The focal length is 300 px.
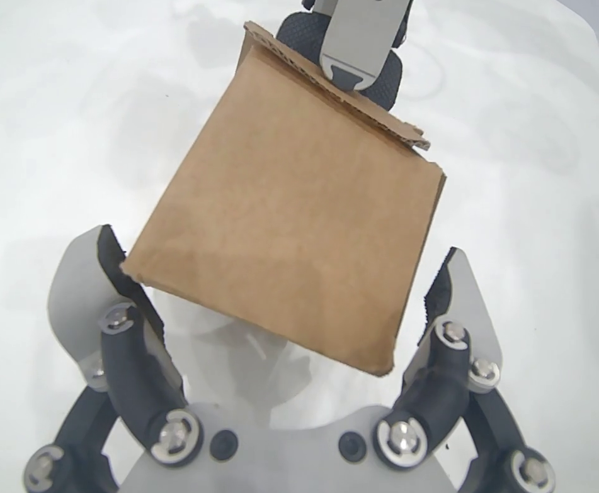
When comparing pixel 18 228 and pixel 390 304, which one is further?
pixel 18 228

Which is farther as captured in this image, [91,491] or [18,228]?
[18,228]

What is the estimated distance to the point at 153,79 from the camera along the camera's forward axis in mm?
189

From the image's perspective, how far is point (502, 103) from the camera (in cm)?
27.1

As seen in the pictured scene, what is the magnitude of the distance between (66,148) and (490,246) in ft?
0.924

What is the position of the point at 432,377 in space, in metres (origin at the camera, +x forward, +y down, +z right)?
(0.072, 0.031, 0.031)

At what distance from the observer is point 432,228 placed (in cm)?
20.8

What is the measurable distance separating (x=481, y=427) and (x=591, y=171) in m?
0.327

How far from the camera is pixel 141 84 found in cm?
18.6

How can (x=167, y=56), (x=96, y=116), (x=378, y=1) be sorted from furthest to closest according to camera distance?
(x=167, y=56) → (x=96, y=116) → (x=378, y=1)

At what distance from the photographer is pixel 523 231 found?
0.752ft

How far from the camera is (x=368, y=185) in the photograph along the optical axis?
0.104m

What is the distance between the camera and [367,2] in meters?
0.089

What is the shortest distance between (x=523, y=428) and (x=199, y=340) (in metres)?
0.198

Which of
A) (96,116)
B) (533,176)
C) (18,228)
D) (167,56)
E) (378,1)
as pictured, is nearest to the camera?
(378,1)

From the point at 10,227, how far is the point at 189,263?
13.3 cm

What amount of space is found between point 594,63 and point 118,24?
0.524 m

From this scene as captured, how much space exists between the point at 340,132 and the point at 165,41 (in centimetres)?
18.0

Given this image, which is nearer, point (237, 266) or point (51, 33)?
point (237, 266)

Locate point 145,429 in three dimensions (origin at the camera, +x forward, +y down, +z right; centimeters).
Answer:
(6.1, 3.8, -3.2)

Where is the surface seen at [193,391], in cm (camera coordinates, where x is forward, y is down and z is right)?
(14.4, 6.9, -5.1)

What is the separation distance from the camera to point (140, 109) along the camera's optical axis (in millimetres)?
181

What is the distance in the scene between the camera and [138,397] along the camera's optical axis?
66 millimetres
